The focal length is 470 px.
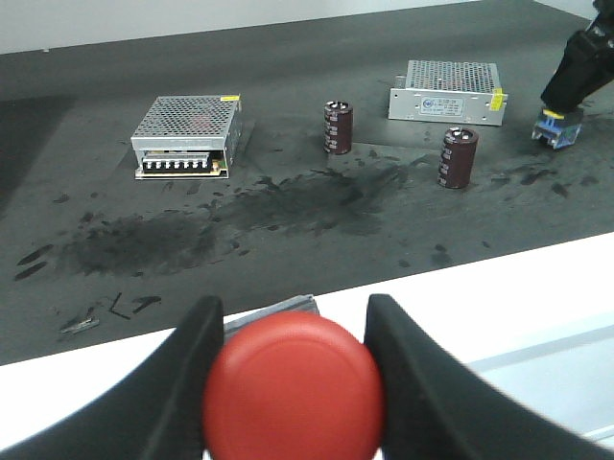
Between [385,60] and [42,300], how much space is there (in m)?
0.592

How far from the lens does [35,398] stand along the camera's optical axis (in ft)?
0.880

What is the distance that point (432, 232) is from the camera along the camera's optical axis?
403 mm

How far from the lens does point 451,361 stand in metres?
0.086

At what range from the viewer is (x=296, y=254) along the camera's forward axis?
1.268 ft

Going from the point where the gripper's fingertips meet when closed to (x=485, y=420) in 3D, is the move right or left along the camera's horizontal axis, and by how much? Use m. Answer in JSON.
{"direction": "right", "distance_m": 0.027}

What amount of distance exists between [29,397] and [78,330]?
68 mm

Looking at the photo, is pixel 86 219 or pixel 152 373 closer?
pixel 152 373

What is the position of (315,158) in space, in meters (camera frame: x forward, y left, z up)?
(0.511, -0.020, 0.054)

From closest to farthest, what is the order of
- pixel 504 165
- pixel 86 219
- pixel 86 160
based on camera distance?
pixel 86 219 < pixel 504 165 < pixel 86 160

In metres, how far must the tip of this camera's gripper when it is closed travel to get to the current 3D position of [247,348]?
0.028

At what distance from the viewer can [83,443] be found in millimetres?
61

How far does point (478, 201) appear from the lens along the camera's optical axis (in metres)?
0.435

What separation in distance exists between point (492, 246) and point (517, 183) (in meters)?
0.104

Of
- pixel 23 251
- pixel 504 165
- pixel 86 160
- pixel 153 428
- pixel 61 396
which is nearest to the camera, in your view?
pixel 153 428

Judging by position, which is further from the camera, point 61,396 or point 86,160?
point 86,160

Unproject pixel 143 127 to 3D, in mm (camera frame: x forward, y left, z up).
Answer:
(499, 161, 85)

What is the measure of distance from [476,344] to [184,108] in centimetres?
39.3

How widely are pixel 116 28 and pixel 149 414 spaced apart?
94.2 cm

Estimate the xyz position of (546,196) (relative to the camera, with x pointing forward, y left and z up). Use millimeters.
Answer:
(438, -229, 10)

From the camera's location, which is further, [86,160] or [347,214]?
[86,160]

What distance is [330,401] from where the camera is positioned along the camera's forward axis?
90mm

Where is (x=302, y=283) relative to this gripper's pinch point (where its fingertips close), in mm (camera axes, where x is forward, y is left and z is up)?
(240, -4, -27)

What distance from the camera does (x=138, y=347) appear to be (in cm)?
29.1

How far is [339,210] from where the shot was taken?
434 millimetres

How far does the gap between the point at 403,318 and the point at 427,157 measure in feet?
1.394

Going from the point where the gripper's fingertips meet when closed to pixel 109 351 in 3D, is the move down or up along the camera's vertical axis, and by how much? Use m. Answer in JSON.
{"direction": "down", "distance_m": 0.057}
